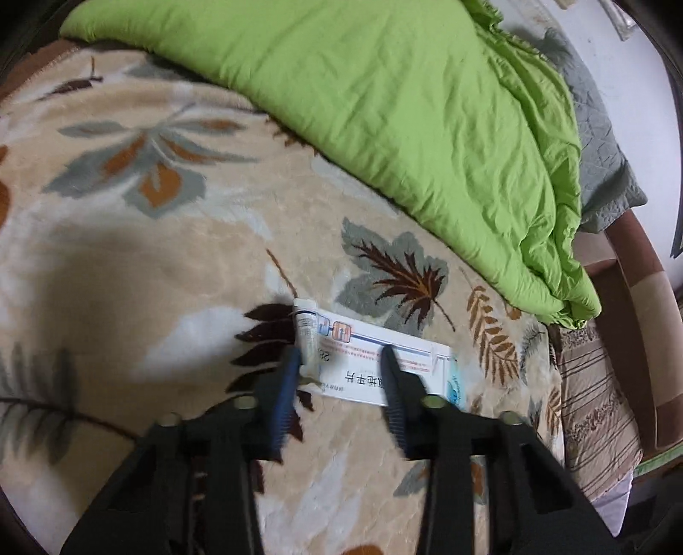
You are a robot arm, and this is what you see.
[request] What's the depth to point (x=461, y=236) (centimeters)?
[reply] Roughly 31.9 centimeters.
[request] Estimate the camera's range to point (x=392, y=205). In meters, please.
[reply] Somewhere near 0.295 meters.
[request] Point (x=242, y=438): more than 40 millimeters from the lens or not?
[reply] Yes.
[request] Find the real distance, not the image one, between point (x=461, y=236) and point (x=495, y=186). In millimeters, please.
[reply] I'd say 137 millimeters.
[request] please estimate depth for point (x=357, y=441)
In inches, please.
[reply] Depth: 5.8 inches.
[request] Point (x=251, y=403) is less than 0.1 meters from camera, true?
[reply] Yes.
